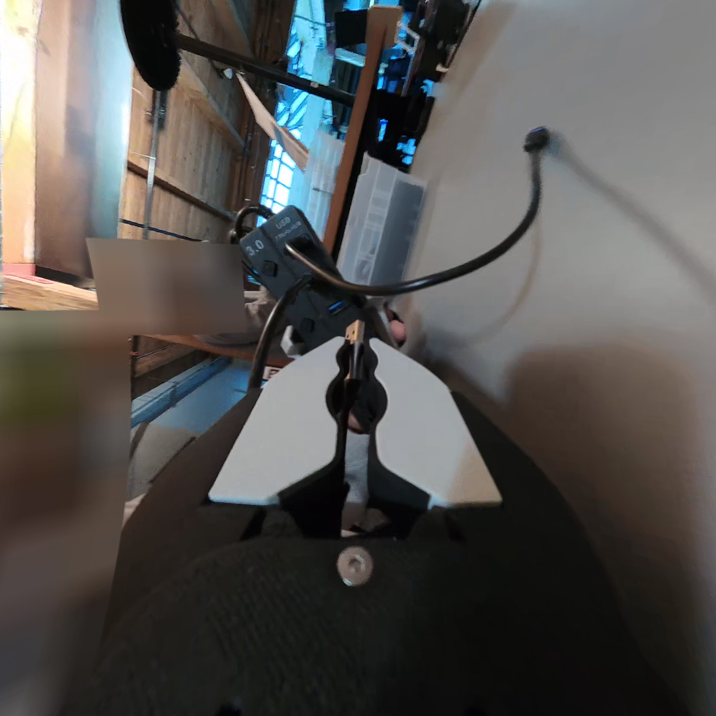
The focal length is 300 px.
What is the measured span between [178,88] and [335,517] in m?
5.522

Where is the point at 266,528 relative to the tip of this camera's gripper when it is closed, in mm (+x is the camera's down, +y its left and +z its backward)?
(41, 18, 86)

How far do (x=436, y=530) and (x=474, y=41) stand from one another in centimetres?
56.3

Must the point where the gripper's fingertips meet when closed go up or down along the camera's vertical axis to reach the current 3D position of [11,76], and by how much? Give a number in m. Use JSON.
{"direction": "up", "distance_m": 1.572}

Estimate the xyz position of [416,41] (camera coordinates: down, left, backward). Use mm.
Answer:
(-2381, -441, -2258)

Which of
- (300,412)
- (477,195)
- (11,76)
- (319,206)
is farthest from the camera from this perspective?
(11,76)

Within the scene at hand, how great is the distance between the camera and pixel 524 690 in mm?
39

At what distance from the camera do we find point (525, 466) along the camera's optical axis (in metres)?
0.073

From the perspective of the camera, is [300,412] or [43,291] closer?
[300,412]

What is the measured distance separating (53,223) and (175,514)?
295.3 cm

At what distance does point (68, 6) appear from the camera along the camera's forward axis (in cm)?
174.3

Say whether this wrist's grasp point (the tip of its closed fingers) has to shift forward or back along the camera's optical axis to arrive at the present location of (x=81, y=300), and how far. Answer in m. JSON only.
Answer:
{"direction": "forward", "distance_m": 1.778}

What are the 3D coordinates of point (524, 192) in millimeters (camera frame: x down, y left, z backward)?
(-95, -96, -173)

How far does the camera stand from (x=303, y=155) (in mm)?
1205

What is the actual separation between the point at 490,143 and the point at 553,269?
0.179 m

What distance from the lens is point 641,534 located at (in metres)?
0.075

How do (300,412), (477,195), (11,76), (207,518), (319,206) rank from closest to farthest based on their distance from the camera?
(207,518) < (300,412) < (477,195) < (319,206) < (11,76)

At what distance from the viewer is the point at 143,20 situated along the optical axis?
1269 millimetres

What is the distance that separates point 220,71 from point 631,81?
21.668ft

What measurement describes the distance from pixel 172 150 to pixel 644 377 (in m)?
5.392

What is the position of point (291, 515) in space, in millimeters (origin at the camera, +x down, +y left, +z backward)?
(35, 15, -67)

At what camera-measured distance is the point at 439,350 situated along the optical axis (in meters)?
0.243

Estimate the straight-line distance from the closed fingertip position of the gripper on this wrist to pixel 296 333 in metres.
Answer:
0.080

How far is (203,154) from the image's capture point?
4.711 metres

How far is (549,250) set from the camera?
138 mm

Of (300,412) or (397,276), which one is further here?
(397,276)

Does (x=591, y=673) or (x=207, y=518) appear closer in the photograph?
(x=591, y=673)
